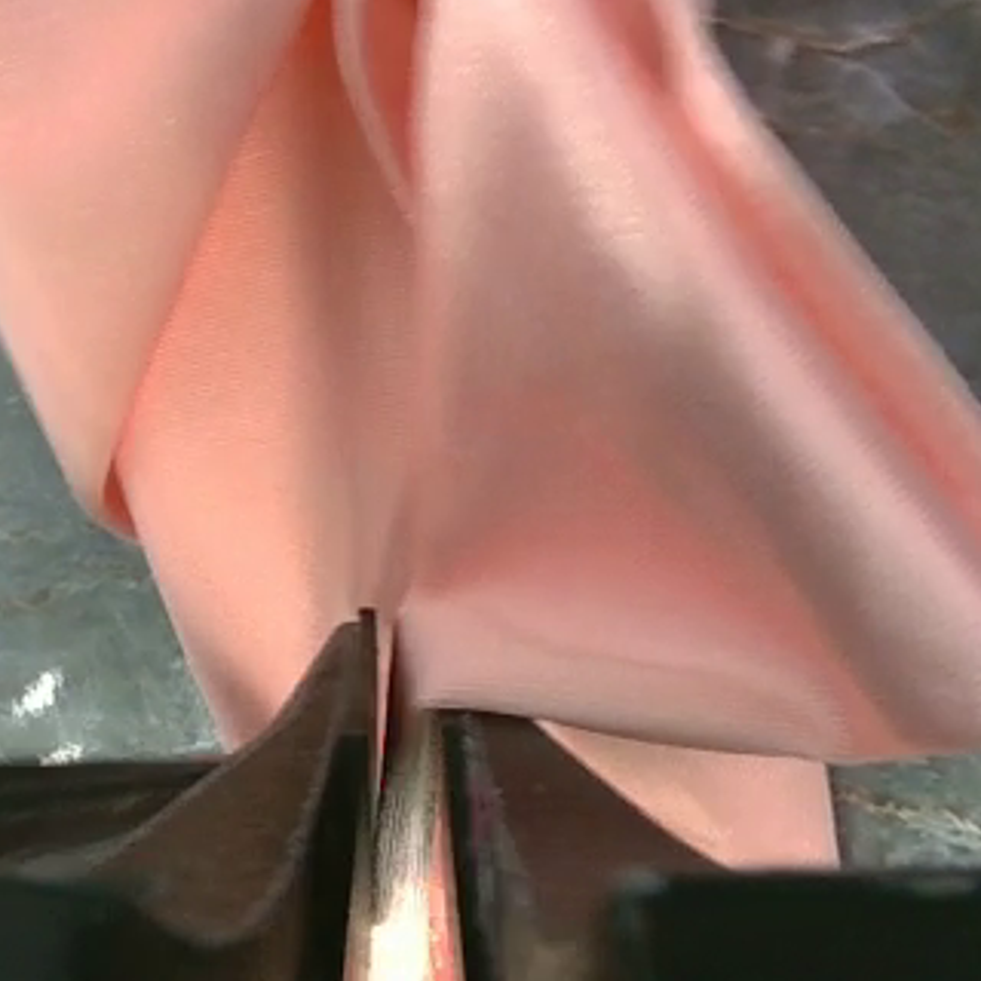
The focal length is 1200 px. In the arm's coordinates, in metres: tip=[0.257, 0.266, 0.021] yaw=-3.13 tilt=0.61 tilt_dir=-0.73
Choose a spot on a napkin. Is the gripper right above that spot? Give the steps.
Napkin: at (602, 452)
Going straight down, the gripper lands at: (443, 615)
Gap right in the image ≈ 0.023 m
Gap up in the image ≈ 0.034 m
Image right, in the arm's axes = (cos(yaw), sin(yaw)) = (cos(-3.13), sin(-3.13)) = (-1.000, -0.012)
Image up, in the arm's axes = (-sin(yaw), cos(yaw)) = (0.012, -1.000)
Move = gap right · image right + gap up · image up = 0.023 · (-1.000, -0.012) + 0.034 · (0.012, -1.000) = (-0.023, -0.034) m
New position = tip + move = (0.257, 0.266) + (-0.023, -0.034) = (0.234, 0.232) m
Distance to move = √((-0.023)² + (-0.034)²) = 0.041 m
Lined up (within 0.02 m)? 0.041 ≥ 0.02, so no
